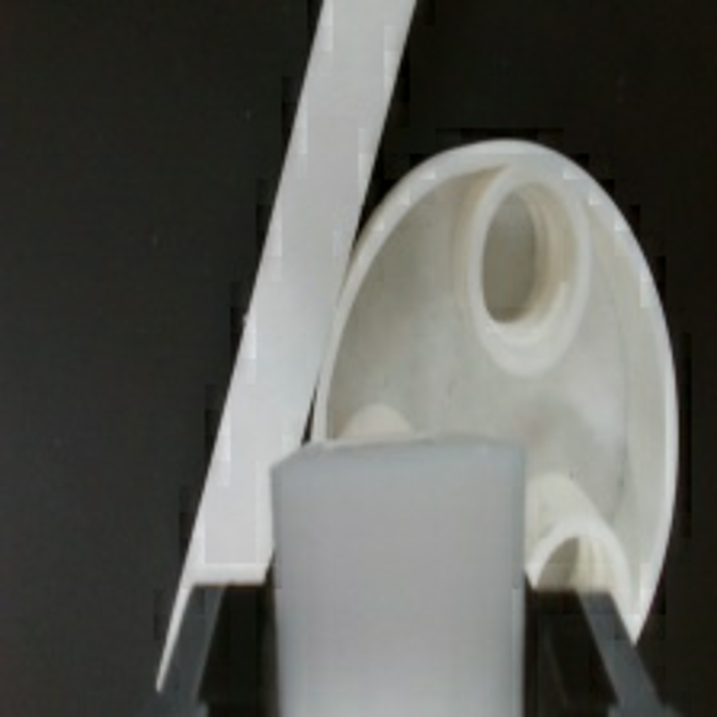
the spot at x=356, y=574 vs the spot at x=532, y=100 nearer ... spot at x=356, y=574
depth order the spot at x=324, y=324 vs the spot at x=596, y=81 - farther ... spot at x=596, y=81
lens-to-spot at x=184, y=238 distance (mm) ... 158
